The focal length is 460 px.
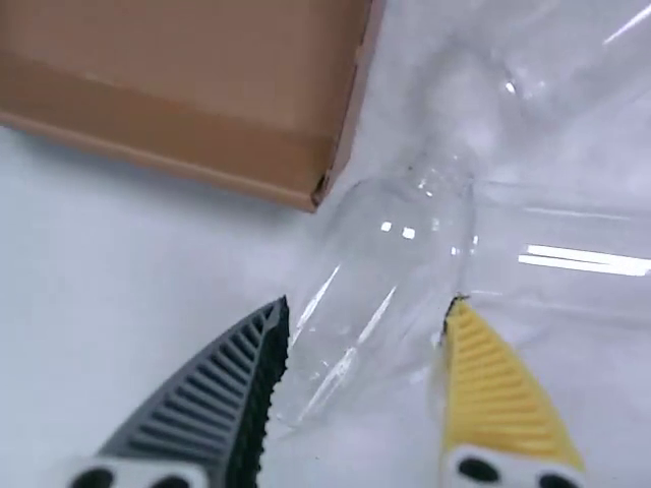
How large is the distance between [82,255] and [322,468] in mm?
156

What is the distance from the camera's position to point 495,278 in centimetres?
17.5

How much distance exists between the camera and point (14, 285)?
23.1cm

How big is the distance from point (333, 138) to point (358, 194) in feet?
0.076

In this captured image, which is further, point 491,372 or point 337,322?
point 337,322

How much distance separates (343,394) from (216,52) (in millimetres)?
154

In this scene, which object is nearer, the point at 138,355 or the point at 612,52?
the point at 612,52

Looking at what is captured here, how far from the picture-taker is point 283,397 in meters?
0.221

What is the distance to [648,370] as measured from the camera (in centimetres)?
17.4

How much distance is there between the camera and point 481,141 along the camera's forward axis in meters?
0.157

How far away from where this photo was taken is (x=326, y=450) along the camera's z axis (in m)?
0.227

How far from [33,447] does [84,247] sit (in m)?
0.157

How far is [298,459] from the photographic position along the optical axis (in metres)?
0.234

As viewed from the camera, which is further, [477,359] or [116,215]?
[116,215]

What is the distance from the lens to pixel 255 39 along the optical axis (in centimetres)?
16.2

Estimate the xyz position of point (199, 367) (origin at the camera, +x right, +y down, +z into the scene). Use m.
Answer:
(-0.028, 0.026, 0.102)

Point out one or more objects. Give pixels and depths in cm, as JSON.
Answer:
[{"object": "cardboard box", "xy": [184, 93], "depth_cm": 17.4}]

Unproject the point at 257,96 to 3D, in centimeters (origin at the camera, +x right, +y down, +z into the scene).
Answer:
(-2.5, -5.6, 16.8)
